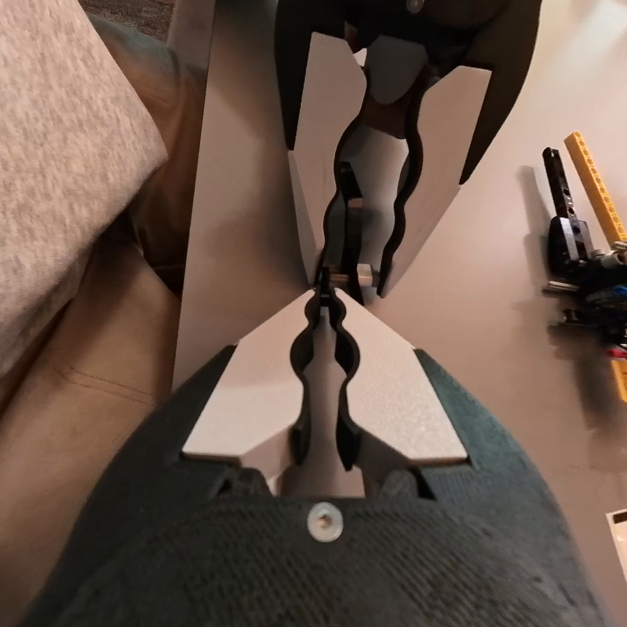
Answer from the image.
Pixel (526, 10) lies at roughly 10 cm from the camera.
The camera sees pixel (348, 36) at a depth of 13 cm.
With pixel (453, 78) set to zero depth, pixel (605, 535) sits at 4 cm.
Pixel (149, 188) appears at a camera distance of 23 cm.
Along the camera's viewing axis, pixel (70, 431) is 16 cm out.
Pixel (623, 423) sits 18 cm from the camera.
